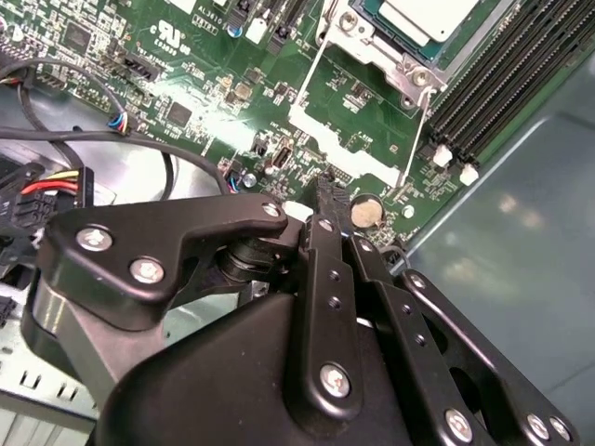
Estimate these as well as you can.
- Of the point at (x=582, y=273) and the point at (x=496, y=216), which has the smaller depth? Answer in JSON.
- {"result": "point at (x=582, y=273)"}
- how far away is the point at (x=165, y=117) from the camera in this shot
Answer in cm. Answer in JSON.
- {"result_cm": 20.1}
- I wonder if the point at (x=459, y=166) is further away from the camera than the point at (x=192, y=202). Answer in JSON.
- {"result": true}
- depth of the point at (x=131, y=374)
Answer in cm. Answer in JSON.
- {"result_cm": 5.8}
